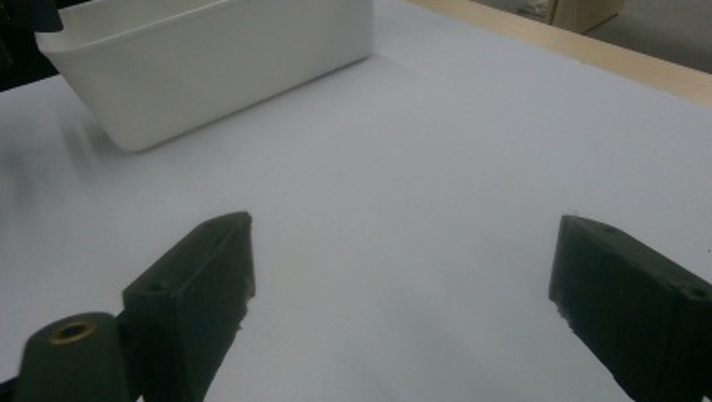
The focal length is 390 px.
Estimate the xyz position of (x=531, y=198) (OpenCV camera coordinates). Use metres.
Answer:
(0.115, -0.002, 0.255)

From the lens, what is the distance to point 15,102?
16.51 inches

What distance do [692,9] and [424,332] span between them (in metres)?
2.387

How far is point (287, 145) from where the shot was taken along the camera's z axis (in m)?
0.323

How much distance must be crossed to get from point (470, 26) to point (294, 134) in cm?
24.9

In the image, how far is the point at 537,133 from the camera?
0.982 feet

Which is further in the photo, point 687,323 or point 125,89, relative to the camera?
point 125,89

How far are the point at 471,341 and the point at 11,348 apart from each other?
0.837 feet

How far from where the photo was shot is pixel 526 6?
194.5cm

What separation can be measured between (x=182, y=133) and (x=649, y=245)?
1.159 ft

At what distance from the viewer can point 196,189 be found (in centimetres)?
29.9

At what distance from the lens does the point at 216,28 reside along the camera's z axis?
30.7 cm

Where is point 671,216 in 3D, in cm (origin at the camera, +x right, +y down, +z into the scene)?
(19.0, 0.9, 23.1)

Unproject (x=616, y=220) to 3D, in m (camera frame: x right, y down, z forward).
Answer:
(0.159, 0.012, 0.234)

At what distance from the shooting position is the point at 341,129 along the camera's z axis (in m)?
0.331

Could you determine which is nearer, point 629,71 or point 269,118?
point 269,118

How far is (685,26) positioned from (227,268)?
232.2 cm

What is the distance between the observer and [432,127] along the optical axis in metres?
0.319

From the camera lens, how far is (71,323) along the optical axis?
63 mm

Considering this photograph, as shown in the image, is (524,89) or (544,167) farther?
(524,89)

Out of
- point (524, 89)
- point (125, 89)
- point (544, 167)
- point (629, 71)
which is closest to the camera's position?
point (544, 167)

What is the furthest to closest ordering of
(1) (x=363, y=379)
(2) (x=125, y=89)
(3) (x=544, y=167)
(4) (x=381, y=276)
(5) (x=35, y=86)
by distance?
(5) (x=35, y=86)
(2) (x=125, y=89)
(3) (x=544, y=167)
(4) (x=381, y=276)
(1) (x=363, y=379)

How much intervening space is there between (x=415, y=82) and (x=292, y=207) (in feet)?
0.590
